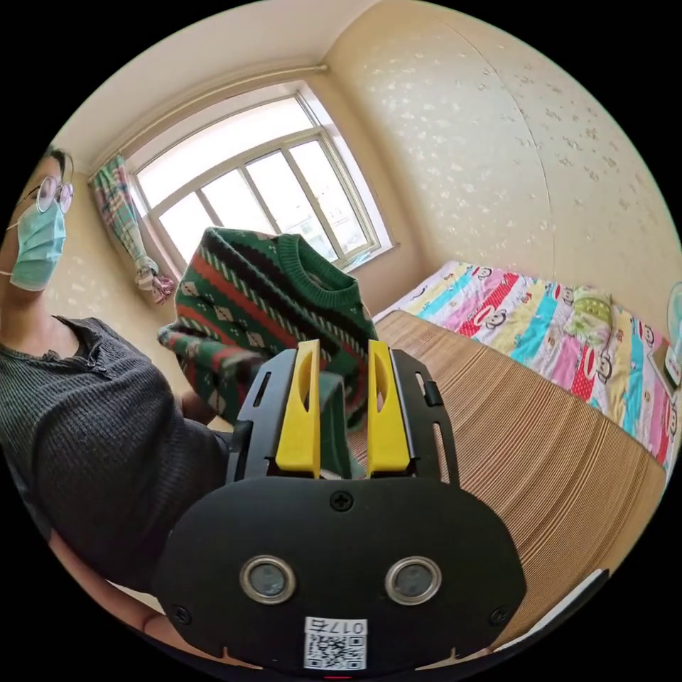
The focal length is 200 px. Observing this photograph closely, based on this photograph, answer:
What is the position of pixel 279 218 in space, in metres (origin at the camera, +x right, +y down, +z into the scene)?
(-0.537, -1.143, 1.497)

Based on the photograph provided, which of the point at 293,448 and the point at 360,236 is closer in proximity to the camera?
the point at 293,448

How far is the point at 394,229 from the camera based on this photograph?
1715 mm

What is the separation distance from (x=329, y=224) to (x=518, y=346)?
70.92 inches

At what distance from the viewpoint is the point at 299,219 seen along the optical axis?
61.97 inches

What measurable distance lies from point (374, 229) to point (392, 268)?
0.447 metres

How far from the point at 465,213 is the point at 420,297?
781 mm

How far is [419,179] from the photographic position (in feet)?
4.065

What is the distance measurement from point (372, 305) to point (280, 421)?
195.8cm

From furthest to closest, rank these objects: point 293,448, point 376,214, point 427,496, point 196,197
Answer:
point 376,214 → point 196,197 → point 293,448 → point 427,496

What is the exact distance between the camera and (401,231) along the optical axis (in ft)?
5.722

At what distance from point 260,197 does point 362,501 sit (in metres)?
1.970

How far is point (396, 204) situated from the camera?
63.33 inches

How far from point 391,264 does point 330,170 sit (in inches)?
44.85

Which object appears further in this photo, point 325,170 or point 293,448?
point 325,170

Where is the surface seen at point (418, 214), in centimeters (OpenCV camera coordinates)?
(73.7, -125.8, 155.6)

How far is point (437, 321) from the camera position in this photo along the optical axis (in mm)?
1143

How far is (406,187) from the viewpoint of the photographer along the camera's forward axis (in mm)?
1426

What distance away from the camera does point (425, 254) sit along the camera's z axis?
6.050 ft

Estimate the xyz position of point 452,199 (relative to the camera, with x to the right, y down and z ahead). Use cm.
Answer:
(86.8, -114.6, 114.4)

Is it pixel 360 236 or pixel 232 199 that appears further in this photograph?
pixel 360 236

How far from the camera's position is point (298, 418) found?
0.074 metres

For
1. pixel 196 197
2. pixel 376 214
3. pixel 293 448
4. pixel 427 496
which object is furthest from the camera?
pixel 376 214
